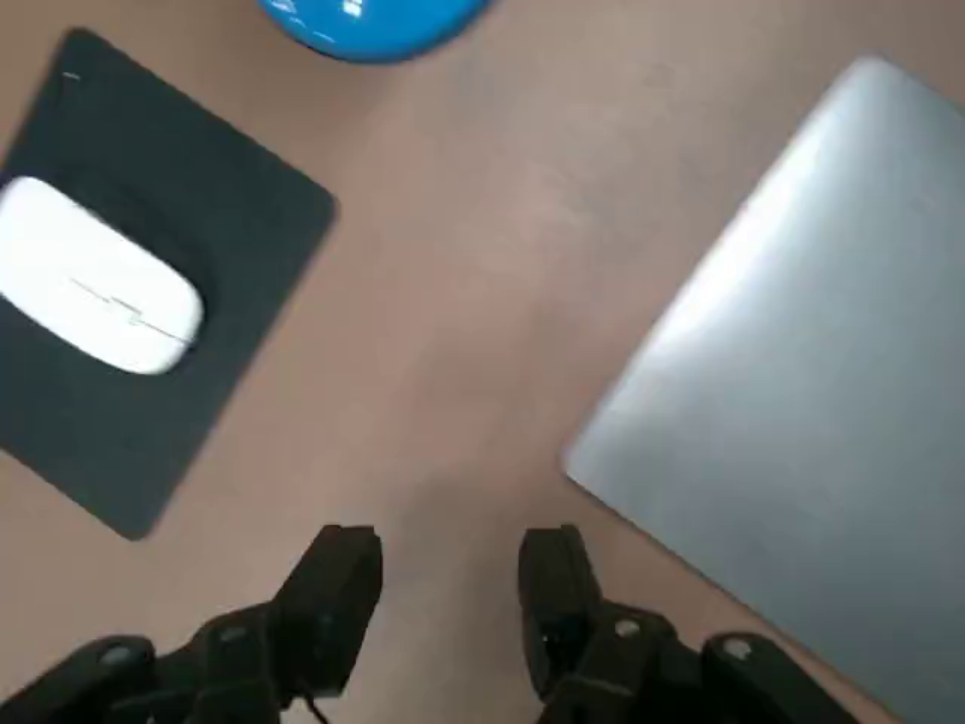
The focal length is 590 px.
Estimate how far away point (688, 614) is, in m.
0.266
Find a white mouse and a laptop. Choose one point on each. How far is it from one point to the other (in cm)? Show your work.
White mouse: pixel (76, 275), depth ≈ 26.7 cm
Laptop: pixel (778, 433), depth ≈ 25.2 cm
Offset across the image ≈ 32.5 cm
Depth offset = 26.7 − 25.2 = 1.5 cm
Distance = √(offset across the image² + depth offset²) = √(32.5² + 1.5²) = 32.5 cm
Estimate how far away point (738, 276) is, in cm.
24.8
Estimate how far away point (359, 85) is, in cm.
26.0
